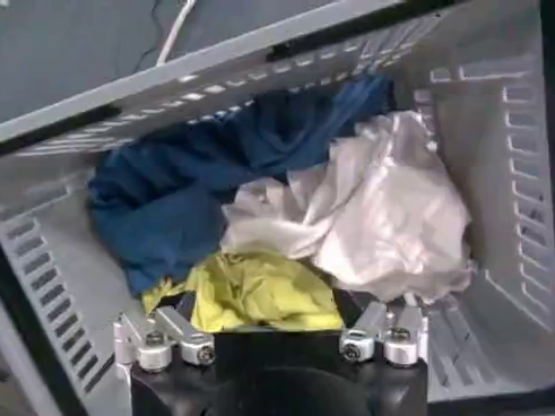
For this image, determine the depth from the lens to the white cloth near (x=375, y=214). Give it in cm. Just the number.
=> 44.9
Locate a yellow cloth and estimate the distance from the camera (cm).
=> (x=251, y=288), 52.1 centimetres
